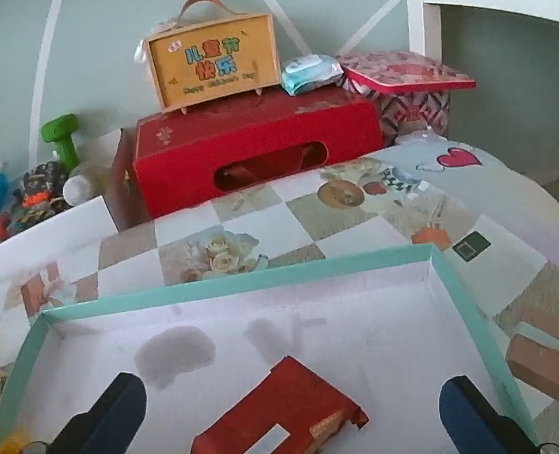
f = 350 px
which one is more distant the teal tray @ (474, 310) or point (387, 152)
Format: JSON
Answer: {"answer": "point (387, 152)"}
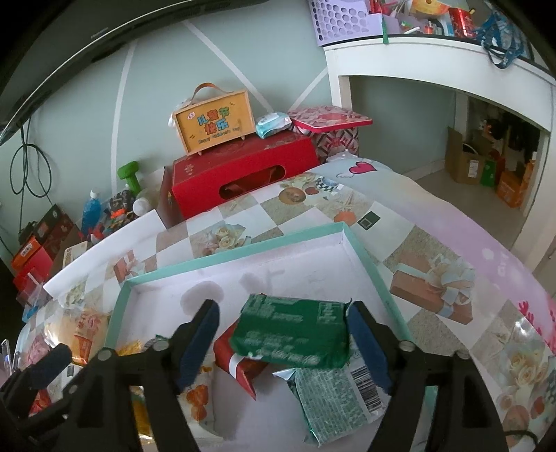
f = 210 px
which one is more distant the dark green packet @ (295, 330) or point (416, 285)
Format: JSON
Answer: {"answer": "point (416, 285)"}
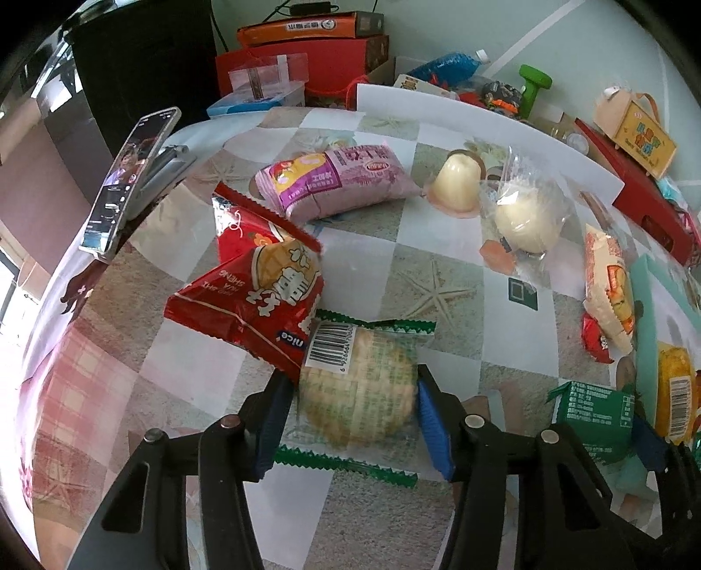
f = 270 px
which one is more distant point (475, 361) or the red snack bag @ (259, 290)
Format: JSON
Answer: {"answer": "point (475, 361)"}
